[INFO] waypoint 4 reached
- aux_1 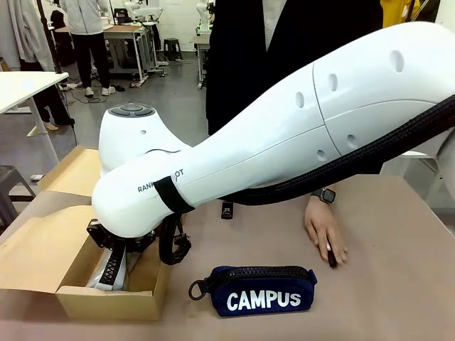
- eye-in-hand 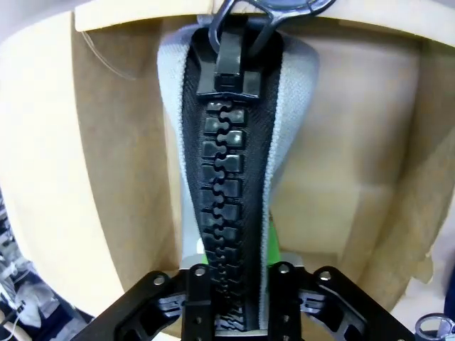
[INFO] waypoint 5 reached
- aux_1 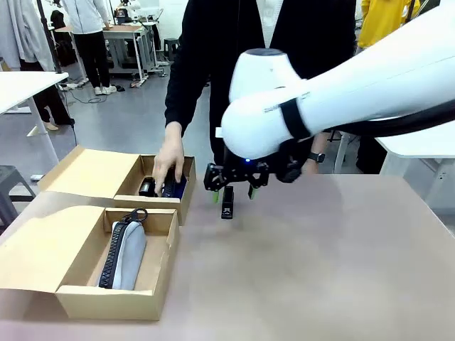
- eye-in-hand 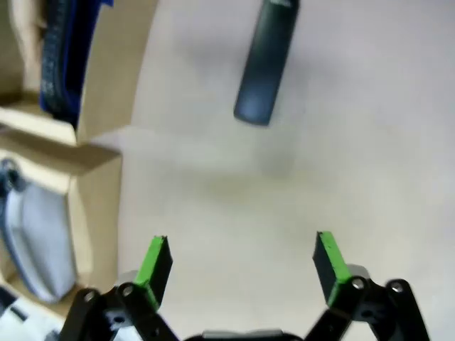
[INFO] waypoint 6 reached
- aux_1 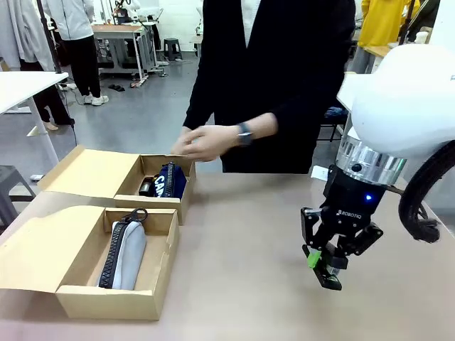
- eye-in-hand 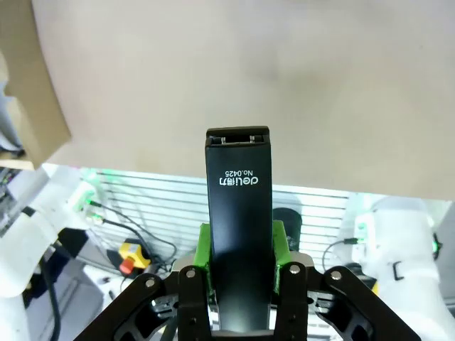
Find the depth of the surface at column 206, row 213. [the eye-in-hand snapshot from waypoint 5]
The surface at column 206, row 213 sits about 10.7 in away.
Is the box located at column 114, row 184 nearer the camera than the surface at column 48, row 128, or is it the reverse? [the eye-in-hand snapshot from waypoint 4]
the surface at column 48, row 128
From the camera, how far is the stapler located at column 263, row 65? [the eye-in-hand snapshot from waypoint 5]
Roughly 6.8 in.
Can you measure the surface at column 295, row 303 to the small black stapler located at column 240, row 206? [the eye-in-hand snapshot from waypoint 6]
The distance is about 1.8 in.
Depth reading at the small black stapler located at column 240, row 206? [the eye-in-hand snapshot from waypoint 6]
Approximately 4.2 in.
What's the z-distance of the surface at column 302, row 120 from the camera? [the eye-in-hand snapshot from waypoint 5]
9.0 in, roughly.
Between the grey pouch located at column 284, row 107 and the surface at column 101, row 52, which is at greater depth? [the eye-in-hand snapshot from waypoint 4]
The surface at column 101, row 52 is deeper.
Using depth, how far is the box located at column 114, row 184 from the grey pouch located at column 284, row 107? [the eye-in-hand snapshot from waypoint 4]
Estimated: 4.6 in.
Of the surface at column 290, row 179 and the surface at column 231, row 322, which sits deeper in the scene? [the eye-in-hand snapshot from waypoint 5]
the surface at column 231, row 322
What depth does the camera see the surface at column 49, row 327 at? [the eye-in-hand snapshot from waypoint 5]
I'd estimate 17.1 in.
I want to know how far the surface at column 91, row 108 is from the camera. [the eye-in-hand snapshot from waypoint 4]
I'd estimate 4.9 in.
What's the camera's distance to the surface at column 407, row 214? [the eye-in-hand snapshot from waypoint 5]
Somewhere near 9.4 in.
